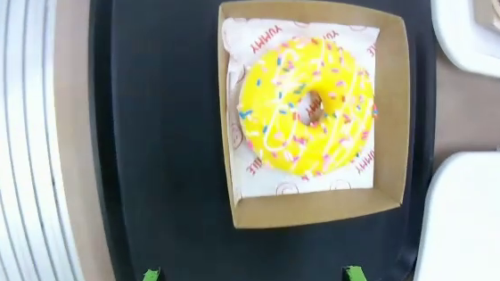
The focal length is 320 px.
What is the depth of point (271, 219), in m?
0.218
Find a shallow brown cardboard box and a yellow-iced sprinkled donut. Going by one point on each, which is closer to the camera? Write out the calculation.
Shallow brown cardboard box: pixel (485, 13), depth ≈ 23.7 cm
Yellow-iced sprinkled donut: pixel (305, 65), depth ≈ 19.2 cm
Depths: 19.2 < 23.7
Closer to the camera: yellow-iced sprinkled donut
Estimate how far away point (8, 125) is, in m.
0.278
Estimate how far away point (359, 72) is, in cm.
20.5
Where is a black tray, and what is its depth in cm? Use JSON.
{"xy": [233, 279], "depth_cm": 25.5}
